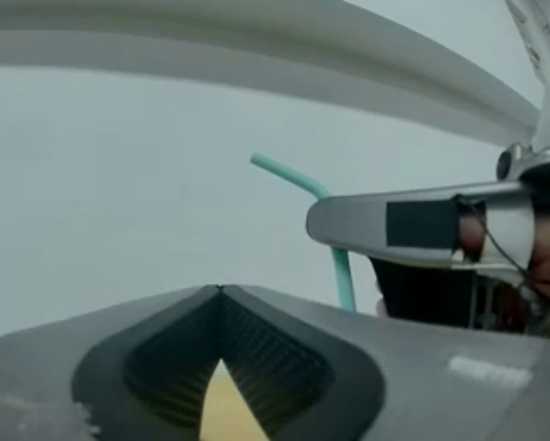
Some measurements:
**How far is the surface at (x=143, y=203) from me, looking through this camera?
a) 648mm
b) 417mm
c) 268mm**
b

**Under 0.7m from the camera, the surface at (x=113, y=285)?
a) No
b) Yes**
b

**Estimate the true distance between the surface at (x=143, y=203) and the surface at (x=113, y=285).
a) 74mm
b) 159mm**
b

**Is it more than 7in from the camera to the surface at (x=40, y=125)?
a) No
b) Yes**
b

